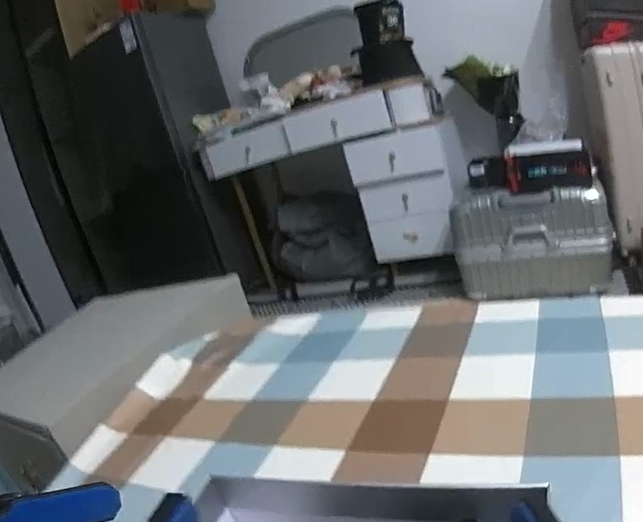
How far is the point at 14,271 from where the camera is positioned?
2.84m

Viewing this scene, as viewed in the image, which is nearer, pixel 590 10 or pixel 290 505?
pixel 290 505

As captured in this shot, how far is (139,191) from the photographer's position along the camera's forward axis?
7.016 ft

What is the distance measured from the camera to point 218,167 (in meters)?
1.95

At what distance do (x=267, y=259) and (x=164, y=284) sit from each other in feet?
1.82

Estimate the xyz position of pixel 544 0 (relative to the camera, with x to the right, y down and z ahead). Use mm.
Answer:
(835, -1100, 1599)

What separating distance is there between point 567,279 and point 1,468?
1.49m

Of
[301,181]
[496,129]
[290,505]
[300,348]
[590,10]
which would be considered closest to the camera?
[290,505]

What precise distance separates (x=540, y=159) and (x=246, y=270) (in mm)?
1395

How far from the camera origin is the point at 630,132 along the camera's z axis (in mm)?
1232

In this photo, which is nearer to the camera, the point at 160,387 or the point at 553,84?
the point at 160,387

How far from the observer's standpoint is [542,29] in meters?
1.65

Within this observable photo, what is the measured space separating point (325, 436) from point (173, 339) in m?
0.30

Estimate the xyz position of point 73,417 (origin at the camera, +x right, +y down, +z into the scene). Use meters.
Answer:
(-0.269, 0.152, 0.452)

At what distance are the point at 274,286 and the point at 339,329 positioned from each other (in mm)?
1640

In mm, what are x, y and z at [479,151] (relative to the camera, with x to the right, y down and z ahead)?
(630, -470, 1887)

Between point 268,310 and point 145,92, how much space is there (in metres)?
1.09

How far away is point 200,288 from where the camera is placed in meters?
0.70

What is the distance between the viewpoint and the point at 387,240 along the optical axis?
1786 millimetres

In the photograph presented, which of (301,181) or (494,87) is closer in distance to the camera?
(494,87)

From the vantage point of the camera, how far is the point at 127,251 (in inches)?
92.82

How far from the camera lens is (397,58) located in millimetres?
1580

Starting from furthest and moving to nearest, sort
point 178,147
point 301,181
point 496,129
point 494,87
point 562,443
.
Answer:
point 301,181, point 178,147, point 496,129, point 494,87, point 562,443
